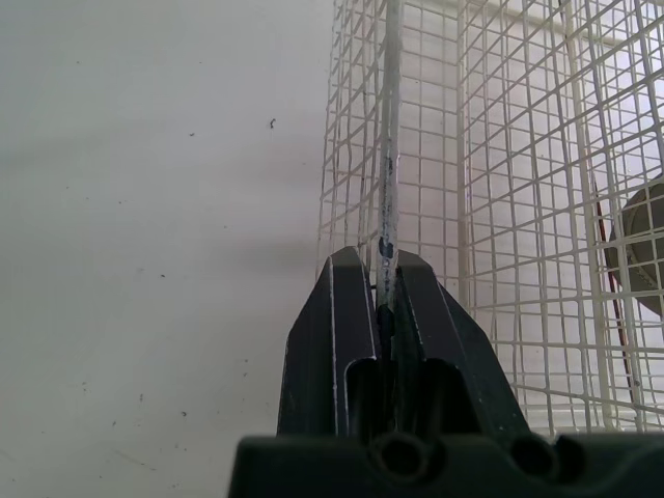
Question: Which is further into the scene, the spot at pixel [101, 168] or the spot at pixel [408, 284]?
Answer: spot at pixel [101, 168]

Question: Roughly how much farther back than the spot at pixel [383, 357] is the spot at pixel [201, 81]? I need it in cm. Digits only.
Answer: 11.7

Question: What is the depth value of the spot at pixel [382, 247]? I need it in cm. Digits only.
Answer: 7.6

Question: What's the camera's distance to the spot at pixel [151, 302]? I need it in cm. Digits only.
Answer: 16.3

